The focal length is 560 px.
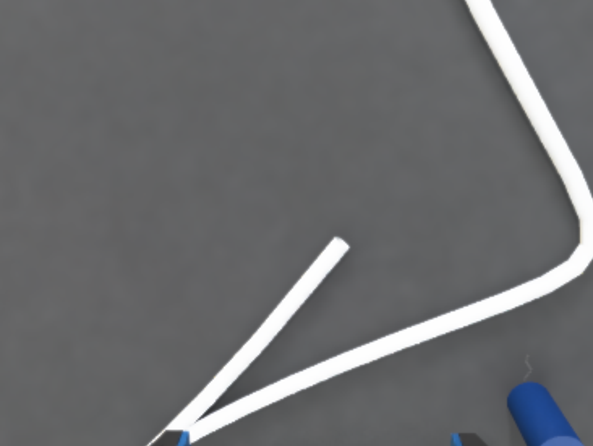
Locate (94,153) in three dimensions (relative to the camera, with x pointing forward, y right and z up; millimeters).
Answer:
(176, -62, 21)

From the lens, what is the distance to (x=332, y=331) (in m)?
0.185

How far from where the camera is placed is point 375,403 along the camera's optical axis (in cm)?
19.1

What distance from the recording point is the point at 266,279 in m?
0.183

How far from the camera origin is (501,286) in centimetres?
17.7

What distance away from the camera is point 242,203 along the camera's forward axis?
0.177 metres

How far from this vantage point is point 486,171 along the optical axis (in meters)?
0.168

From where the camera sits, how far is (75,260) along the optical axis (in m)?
0.186

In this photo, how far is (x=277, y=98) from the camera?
168 millimetres
